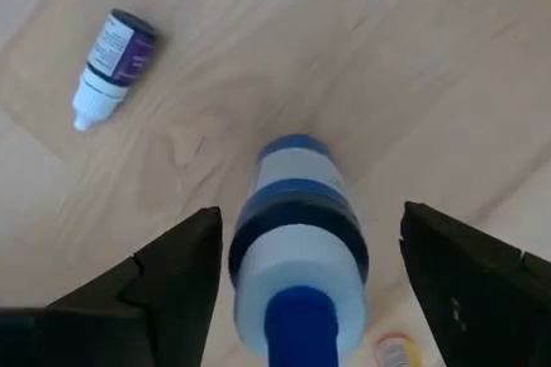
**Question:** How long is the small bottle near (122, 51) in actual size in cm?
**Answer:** 5.1

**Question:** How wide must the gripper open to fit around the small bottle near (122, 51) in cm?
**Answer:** 1.8

